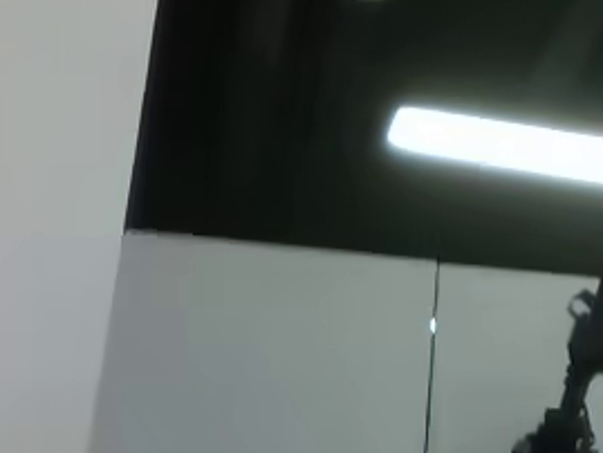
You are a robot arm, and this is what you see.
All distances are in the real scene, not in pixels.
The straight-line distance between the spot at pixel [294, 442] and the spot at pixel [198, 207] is 2.88 m.
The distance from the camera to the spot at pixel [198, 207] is 4.31 m.
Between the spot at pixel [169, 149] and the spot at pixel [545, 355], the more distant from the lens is the spot at pixel [169, 149].
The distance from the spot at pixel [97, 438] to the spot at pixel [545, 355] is 0.50 m.
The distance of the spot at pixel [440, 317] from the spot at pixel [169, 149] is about 2.74 m.
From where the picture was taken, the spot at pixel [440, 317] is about 1.55 m away.
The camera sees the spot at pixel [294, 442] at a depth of 1.46 m.
